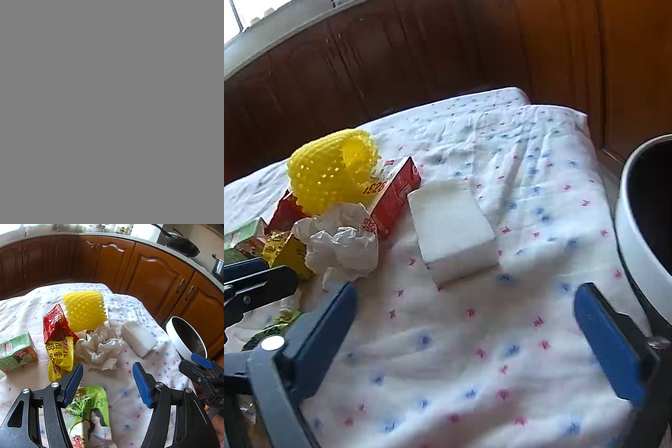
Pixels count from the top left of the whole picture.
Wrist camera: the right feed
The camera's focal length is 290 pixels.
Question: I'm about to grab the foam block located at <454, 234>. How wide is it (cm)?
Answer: Something like 4.8 cm.

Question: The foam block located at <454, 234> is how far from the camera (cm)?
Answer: I'd say 18.6 cm.

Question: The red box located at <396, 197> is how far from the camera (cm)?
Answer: 25.9 cm, roughly.

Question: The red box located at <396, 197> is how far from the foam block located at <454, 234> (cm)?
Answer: Looks like 9.5 cm.

